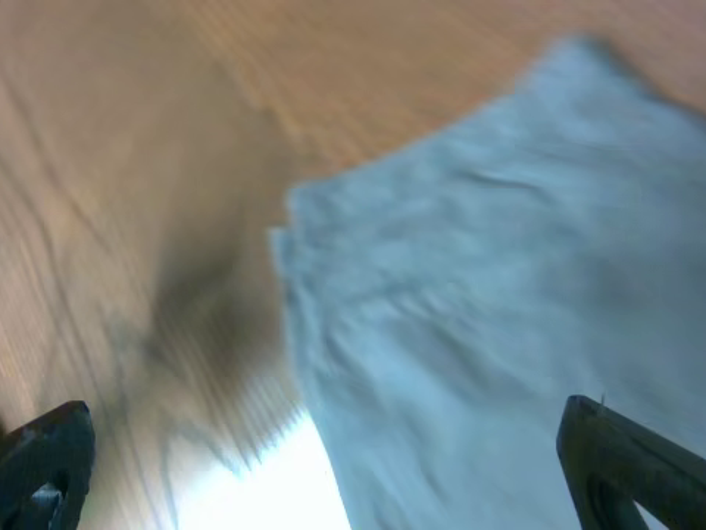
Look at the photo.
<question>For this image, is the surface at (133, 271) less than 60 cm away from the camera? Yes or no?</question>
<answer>yes</answer>
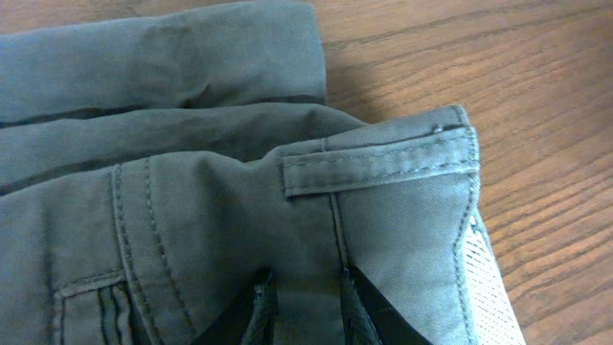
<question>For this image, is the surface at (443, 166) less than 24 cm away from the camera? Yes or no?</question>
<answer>yes</answer>
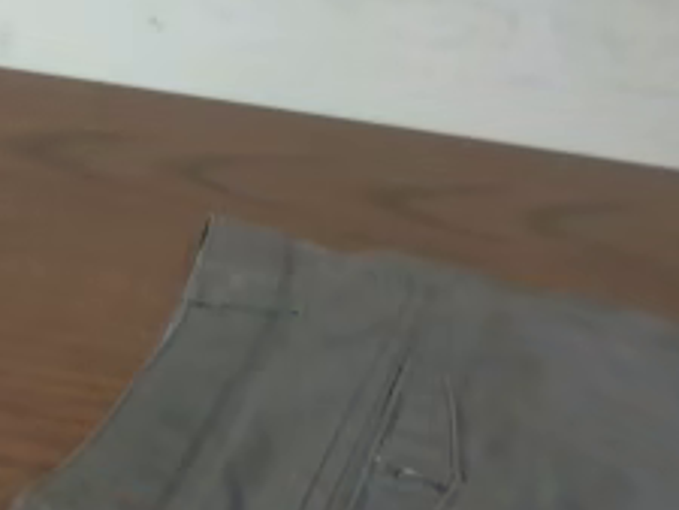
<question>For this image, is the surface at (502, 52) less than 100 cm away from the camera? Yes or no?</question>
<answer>yes</answer>
